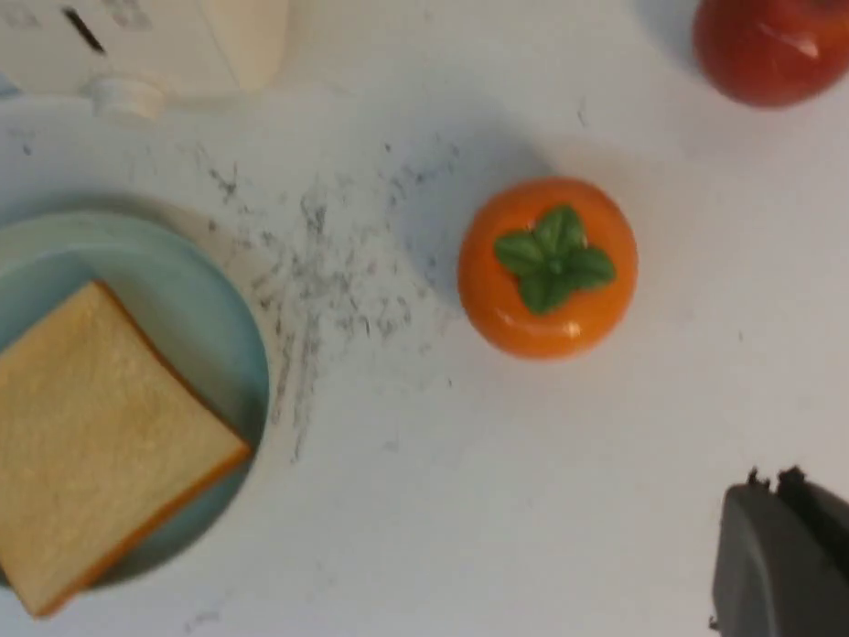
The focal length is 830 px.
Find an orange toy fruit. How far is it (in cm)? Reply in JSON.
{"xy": [550, 248], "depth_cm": 37.0}
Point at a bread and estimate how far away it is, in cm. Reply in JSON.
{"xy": [69, 445], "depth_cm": 37.8}
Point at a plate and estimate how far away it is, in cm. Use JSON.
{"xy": [37, 259], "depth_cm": 41.6}
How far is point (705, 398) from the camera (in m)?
0.41
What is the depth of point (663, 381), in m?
0.42
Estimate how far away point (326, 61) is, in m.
0.45
